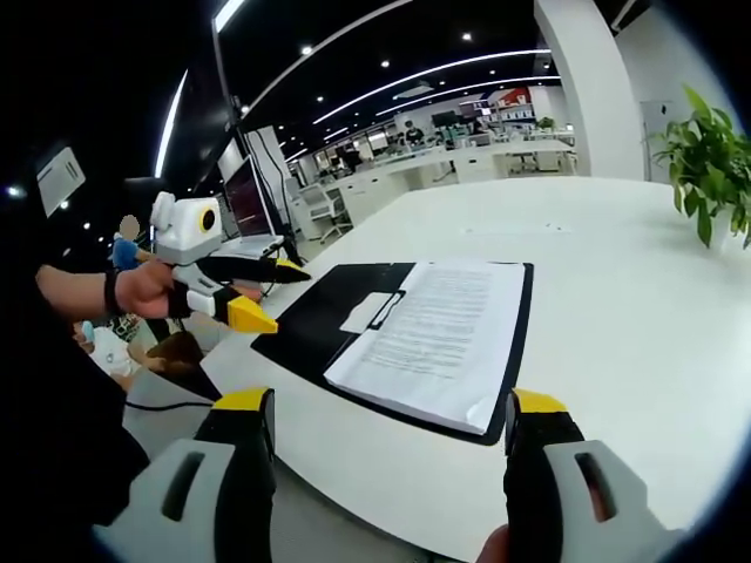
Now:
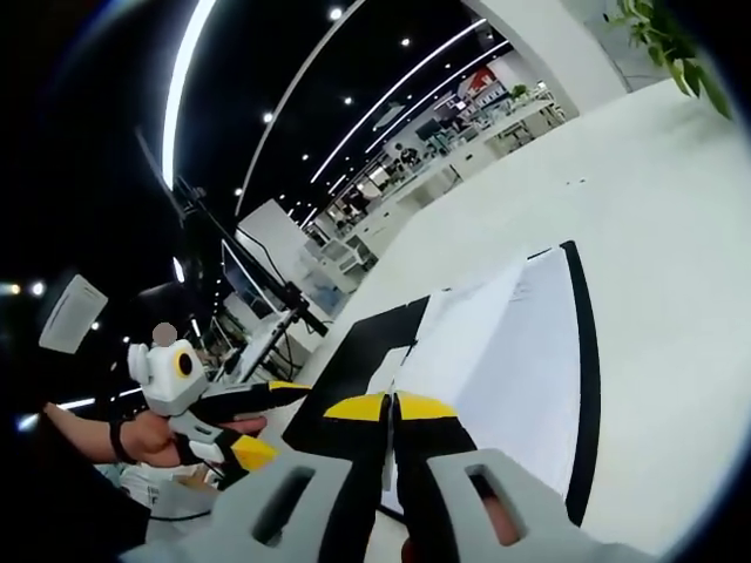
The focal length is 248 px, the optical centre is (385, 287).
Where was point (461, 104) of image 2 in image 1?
[487, 111]
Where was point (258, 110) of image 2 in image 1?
[301, 40]
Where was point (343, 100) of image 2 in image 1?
[381, 62]
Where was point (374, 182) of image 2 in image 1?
[371, 145]
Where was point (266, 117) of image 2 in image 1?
[305, 50]
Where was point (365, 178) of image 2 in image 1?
[364, 138]
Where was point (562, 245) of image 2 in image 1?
[525, 264]
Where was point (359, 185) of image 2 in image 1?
[355, 142]
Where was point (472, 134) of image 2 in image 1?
[484, 141]
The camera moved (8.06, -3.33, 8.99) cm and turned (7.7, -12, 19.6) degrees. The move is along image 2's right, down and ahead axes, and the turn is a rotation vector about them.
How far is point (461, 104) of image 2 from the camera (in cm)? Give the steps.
In image 1: (487, 111)
Lens distortion: too large to triangulate
Estimated depth ≈ 371.1 cm
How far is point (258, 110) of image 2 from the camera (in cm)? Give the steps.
In image 1: (301, 40)
Lens distortion: too large to triangulate
Estimated depth ≈ 224.7 cm
